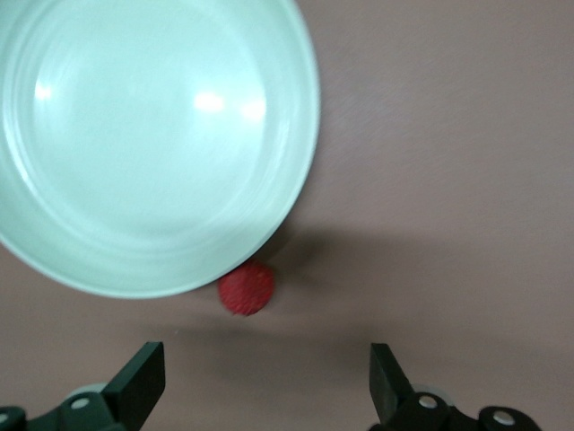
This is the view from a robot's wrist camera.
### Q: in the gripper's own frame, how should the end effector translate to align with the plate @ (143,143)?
2.8 in left, 4.0 in up.

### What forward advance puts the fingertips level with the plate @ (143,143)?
1.5 in.

